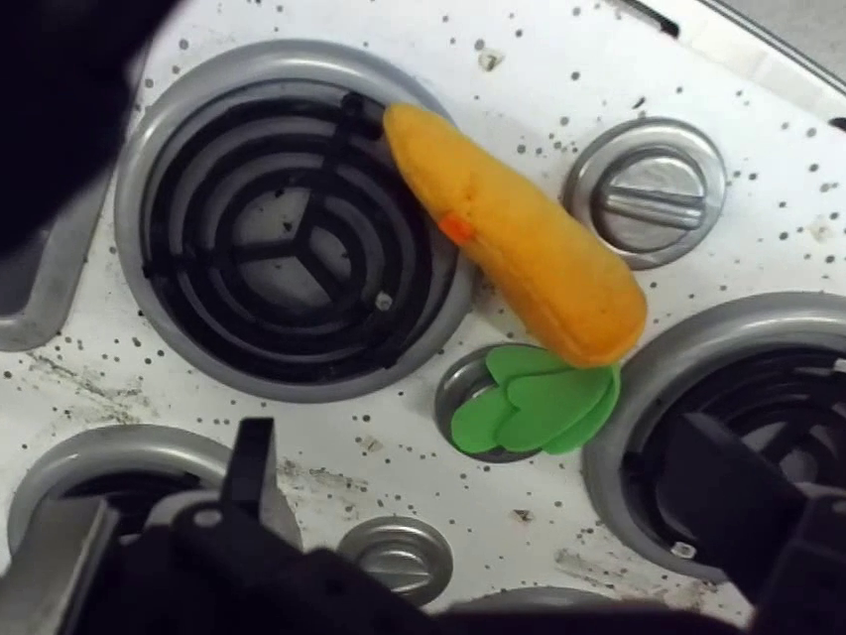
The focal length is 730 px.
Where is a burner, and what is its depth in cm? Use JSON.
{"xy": [303, 294], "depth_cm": 26.2}
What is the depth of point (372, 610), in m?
0.085
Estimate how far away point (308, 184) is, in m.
0.240
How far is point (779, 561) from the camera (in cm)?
9.7
